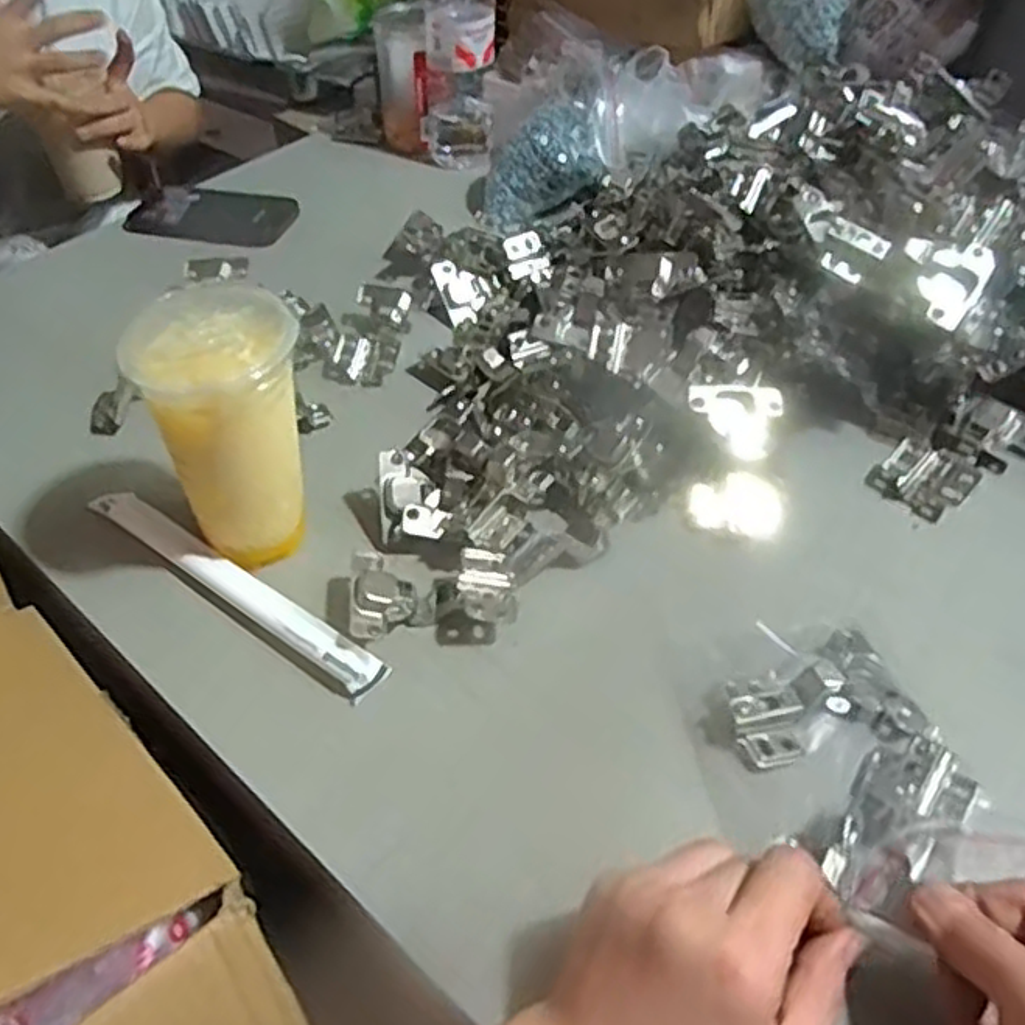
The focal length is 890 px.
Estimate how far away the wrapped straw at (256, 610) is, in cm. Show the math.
Opposite edges: (106, 495), (375, 686)
Real span ≈ 19.4 cm
Span in the image = sqrt((375 - 106)^2 + (686 - 495)^2) = 330 px
Distance = focal length * real span / span in the image = 890 * 19.4 / 330 = 52.3 cm
